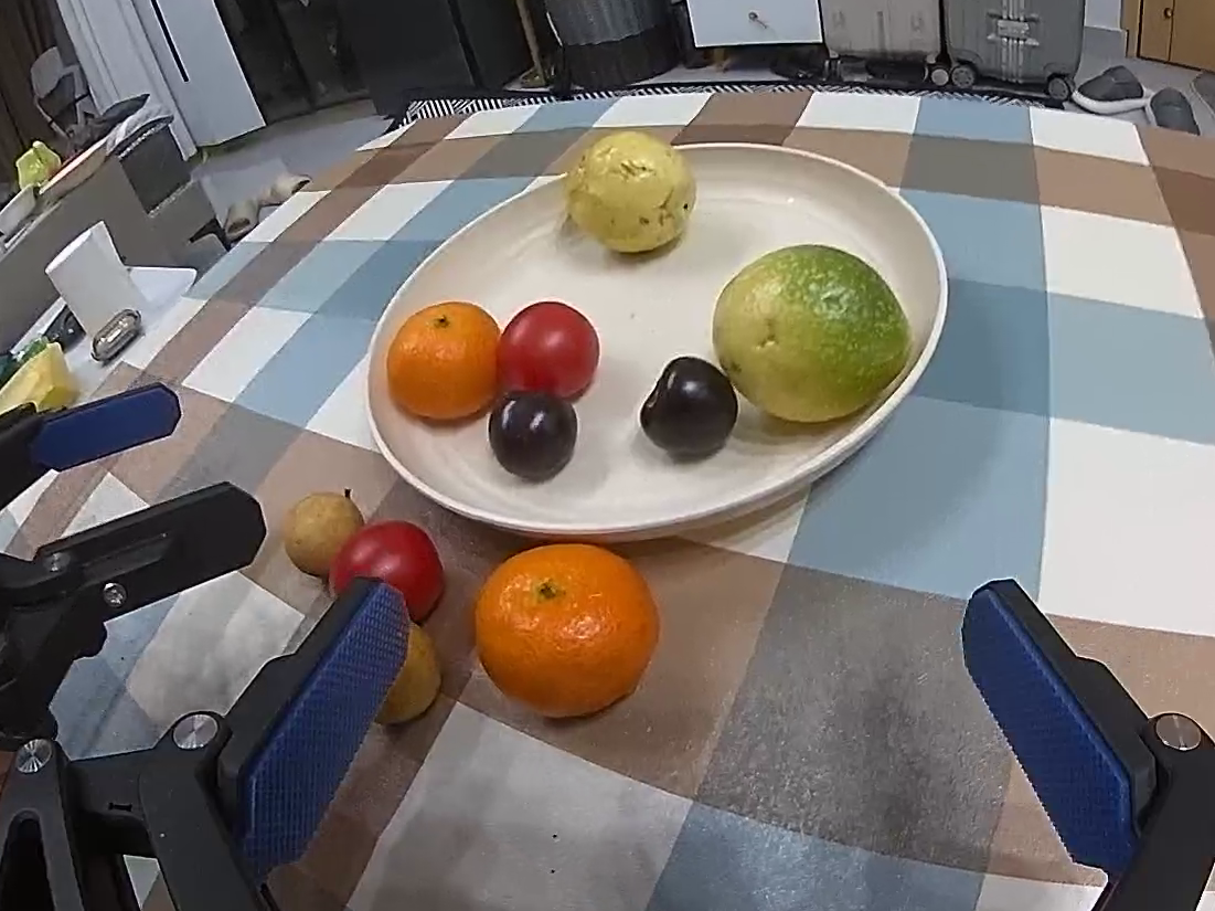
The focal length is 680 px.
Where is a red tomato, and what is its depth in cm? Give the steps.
Position in the image: (552, 341)
Opposite edges: (499, 342), (599, 355)
Size in pixels = sqrt((599 - 499)^2 + (355 - 342)^2) = 101 px
True size: about 3.3 cm
Depth = focal length * true size / size in pixels = 680 * 3.3 / 101 = 22.2 cm
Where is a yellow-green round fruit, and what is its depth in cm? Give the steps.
Position in the image: (809, 327)
Opposite edges: (735, 387), (883, 279)
Size in pixels = sqrt((883 - 735)^2 + (387 - 279)^2) = 183 px
True size: about 5.0 cm
Depth = focal length * true size / size in pixels = 680 * 5.0 / 183 = 18.6 cm
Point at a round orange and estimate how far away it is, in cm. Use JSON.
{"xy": [564, 615], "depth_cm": 13.9}
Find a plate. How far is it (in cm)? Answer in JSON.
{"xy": [760, 197], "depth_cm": 28.9}
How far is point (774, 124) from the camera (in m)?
0.371
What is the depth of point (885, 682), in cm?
14.6
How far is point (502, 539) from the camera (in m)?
0.198
